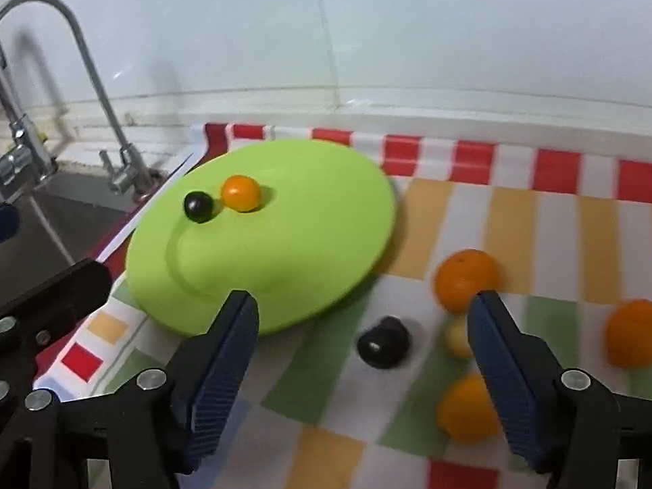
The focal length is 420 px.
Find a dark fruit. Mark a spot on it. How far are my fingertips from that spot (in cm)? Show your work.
Where the fingertips would meet: at (366, 300), depth ≈ 12.9 cm
Dark fruit: at (384, 344), depth ≈ 21.0 cm
Forward = object depth - fingertip depth = 21.0 - 12.9 = 8.1 cm
Right of the fingertips ≈ 1.1 cm
Down from the fingertips ≈ 4.8 cm
Distance = √(forward² + right² + down²) = √(8.1² + 1.1² + 4.8²) = 9.5 cm
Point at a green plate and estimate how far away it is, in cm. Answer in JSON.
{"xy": [321, 227], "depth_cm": 31.3}
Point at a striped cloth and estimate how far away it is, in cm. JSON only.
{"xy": [332, 487], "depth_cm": 16.7}
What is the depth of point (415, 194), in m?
0.339
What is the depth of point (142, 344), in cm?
24.9
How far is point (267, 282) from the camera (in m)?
0.279
